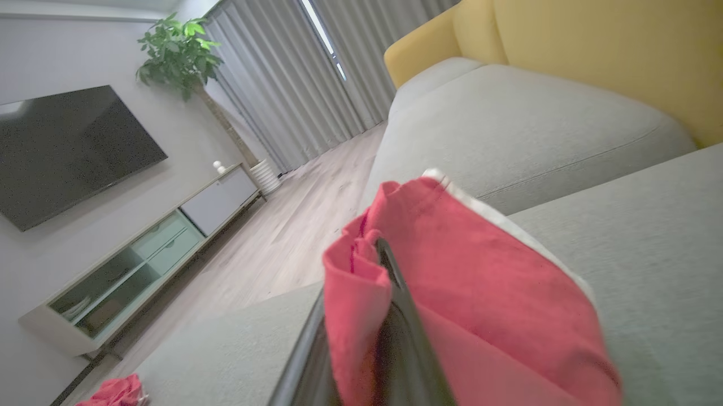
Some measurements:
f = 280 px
* **the spot at x=121, y=334 observed depth:** 6 ft.
* **camera depth of the spot at x=442, y=16:** 7 ft.
* **est. distance the spot at x=121, y=334 to the spot at x=660, y=84:** 9 ft.
* **more remote of the spot at x=661, y=278 and the spot at x=244, y=223:** The spot at x=244, y=223.
* **which farther the spot at x=461, y=27 vs the spot at x=660, y=84:** The spot at x=461, y=27.
* **real distance the spot at x=235, y=252 to the spot at x=442, y=16:** 8 ft.
* **camera range to the spot at x=235, y=252:** 7 ft.
